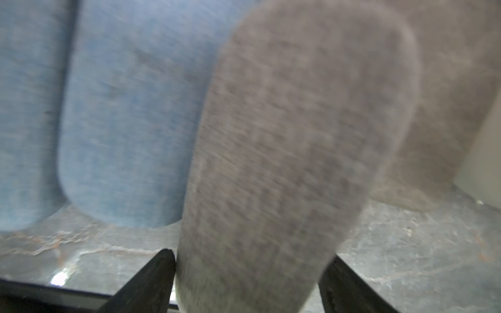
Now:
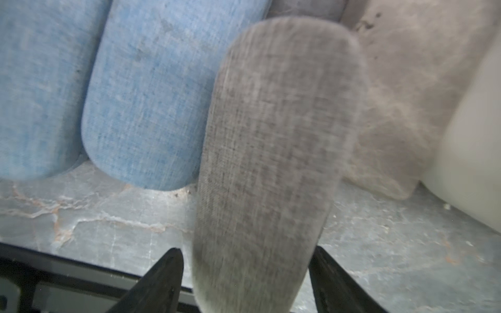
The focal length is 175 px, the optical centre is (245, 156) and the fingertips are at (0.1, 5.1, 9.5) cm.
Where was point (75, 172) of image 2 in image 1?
[69, 207]
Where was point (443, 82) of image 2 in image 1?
[480, 66]
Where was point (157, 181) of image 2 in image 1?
[148, 221]
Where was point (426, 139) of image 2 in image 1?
[458, 139]
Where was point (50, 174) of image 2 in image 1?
[39, 221]
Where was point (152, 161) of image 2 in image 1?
[140, 203]
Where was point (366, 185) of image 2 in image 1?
[385, 199]
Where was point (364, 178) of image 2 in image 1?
[383, 192]
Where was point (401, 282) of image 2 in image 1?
[428, 284]
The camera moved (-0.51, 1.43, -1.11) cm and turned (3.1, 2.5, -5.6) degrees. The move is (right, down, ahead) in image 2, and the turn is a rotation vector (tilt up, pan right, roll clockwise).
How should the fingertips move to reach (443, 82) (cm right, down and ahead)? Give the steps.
Same point in image 1: (480, 66)
Lens distortion: small
Without the rotation = (480, 66) rotated by (-3.1, -2.5, 5.6) degrees = (462, 103)
Disparity in y = 103 - 82 = 21 px
Pixels from centre = 103 - 156 = -53 px
Depth = (focal length × move down - pixels from centre × move ahead) / disparity = (175 × 1.43 - (-53) × (-1.11)) / 21 = (250.25 - 58.83) / 21 = 191.42 / 21 = 9.1 cm
Right of the camera ≈ 10.3 cm
Down from the camera ≈ -3.6 cm
From the fingertips = (right, down, depth) - fingertips = (10.3, -3.6, 9.1) - (0.1, 5.1, 9.5) = (10.2, -8.7, -0.4) cm
Between the fingers? no
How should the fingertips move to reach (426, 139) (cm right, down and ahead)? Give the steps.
Same point in image 1: (458, 139)
Lens distortion: small
Without the rotation = (458, 139) rotated by (-3.1, -2.5, 5.6) degrees = (440, 169)
Disparity in y = 169 - 139 = 30 px
Pixels from centre = 169 - 156 = 13 px
Depth = (focal length × move down - pixels from centre × move ahead) / disparity = (175 × 1.43 - 13 × (-1.11)) / 30 = (250.25 - (-14.43)) / 30 = 264.68 / 30 = 8.8 cm
Right of the camera = (x - centre x) × depth / focal length = (426 - 245) × 8.8 / 175 = 9.1 cm
Down from the camera = (y - centre y) × depth / focal length = (139 - 156) × 8.8 / 175 = -0.9 cm
From the fingertips = (right, down, depth) - fingertips = (9.1, -0.9, 8.8) - (0.1, 5.1, 9.5) = (9.0, -6.0, -0.7) cm
Between the fingers? no
